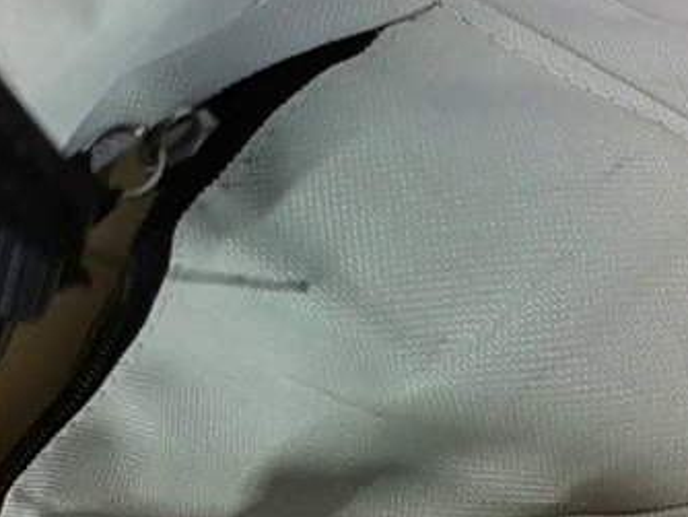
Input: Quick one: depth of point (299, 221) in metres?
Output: Looks like 0.105 meters.
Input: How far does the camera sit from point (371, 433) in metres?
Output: The depth is 0.103 meters.
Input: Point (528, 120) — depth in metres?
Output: Point (528, 120) sits about 0.103 meters away.
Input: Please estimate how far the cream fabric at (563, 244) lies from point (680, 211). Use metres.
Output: Looks like 0.019 meters.
